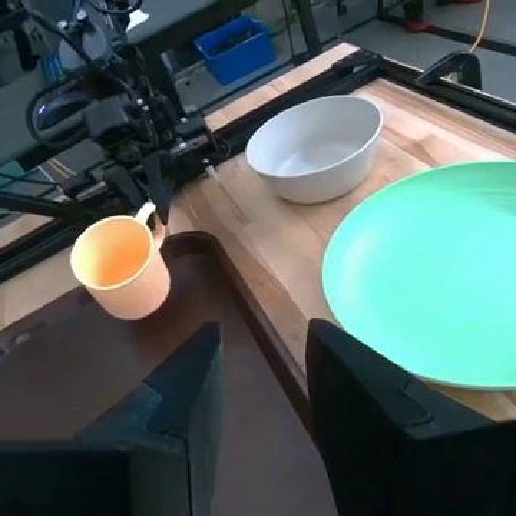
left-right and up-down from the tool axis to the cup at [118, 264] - left by 12.4 centimetres and down by 13.6 centimetres
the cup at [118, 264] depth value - 53.2 centimetres
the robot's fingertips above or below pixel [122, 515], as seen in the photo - above
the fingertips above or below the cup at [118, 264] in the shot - below
